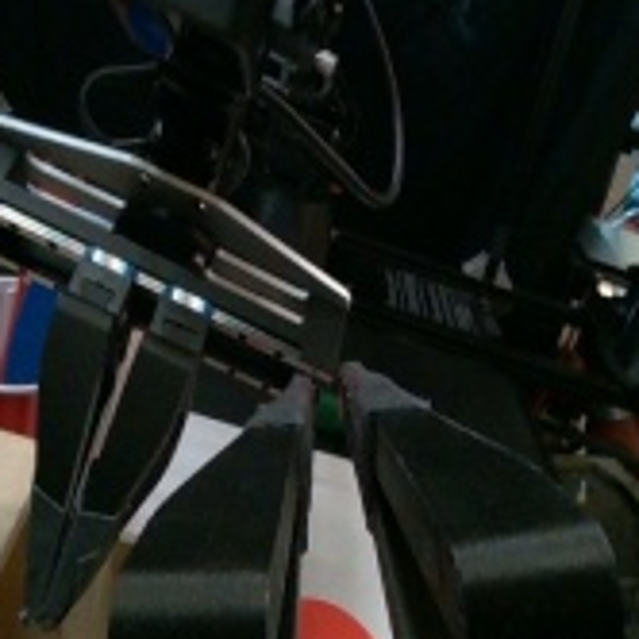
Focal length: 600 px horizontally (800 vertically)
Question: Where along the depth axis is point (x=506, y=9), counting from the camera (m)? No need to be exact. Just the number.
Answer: 0.76

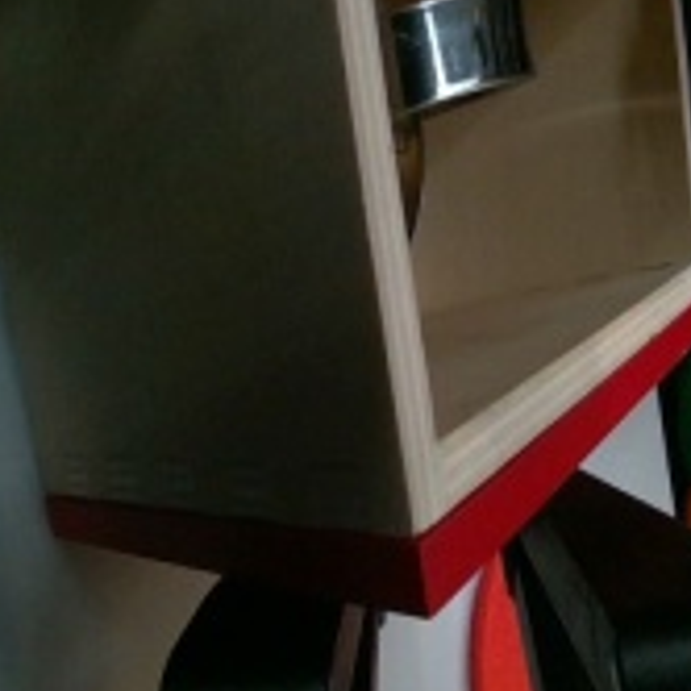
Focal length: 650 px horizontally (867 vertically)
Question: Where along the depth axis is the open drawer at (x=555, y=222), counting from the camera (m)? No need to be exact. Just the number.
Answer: 0.14

